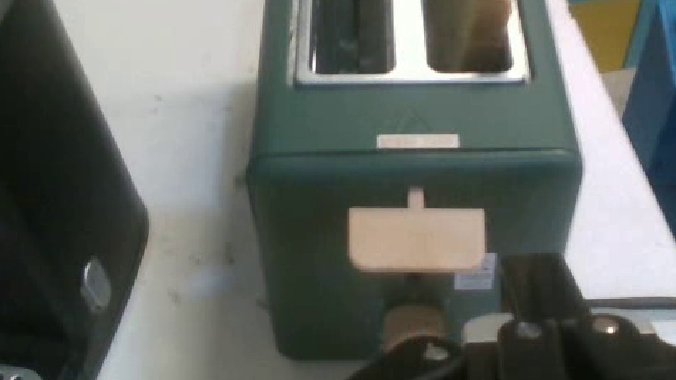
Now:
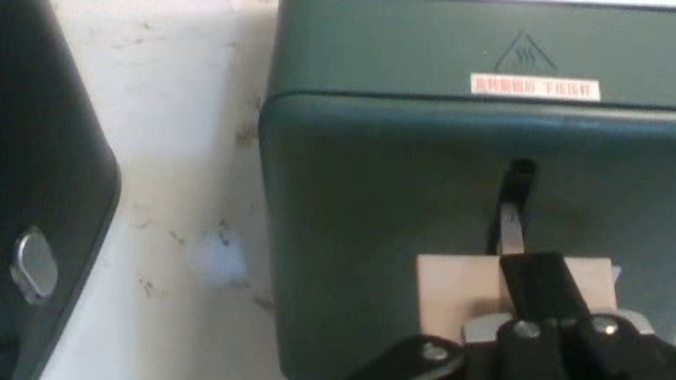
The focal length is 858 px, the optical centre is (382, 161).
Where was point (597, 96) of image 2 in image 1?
[456, 144]
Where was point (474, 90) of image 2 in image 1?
[379, 146]
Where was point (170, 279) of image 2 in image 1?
[191, 291]
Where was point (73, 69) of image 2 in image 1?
[112, 141]
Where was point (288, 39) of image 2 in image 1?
[261, 120]
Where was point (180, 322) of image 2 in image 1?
[200, 321]
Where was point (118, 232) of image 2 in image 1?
[150, 259]
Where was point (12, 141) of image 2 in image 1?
[77, 197]
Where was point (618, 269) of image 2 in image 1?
[494, 255]
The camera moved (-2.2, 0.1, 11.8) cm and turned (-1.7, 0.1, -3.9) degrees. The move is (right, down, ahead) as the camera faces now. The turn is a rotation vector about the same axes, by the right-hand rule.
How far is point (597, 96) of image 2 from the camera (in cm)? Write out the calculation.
In image 1: (456, 144)
Lens distortion: small
With the camera's turn undone = (456, 144) rotated by (1.7, -0.1, 3.9) degrees = (456, 124)
Parallax in x = 456 - 597 = -141 px
Pixels from centre = 456 - 382 = 74 px
Depth = (focal length · move right - pixels from centre · move ahead) / parallax = (858 · (-2.2) - 74 · 11.8) / (-141) = (-1887.6 - 873.2) / (-141) = -2760.8 / (-141) = 19.6 cm
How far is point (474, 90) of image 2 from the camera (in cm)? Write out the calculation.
In image 1: (379, 146)
Lens distortion: small
With the camera's turn undone = (379, 146) rotated by (1.7, -0.1, 3.9) degrees = (379, 120)
Parallax in x = 379 - 474 = -95 px
Pixels from centre = 379 - 382 = -3 px
Depth = (focal length · move right - pixels from centre · move ahead) / parallax = (858 · (-2.2) - (-3) · 11.8) / (-95) = (-1887.6 - (-35.4)) / (-95) = -1852.2 / (-95) = 19.5 cm
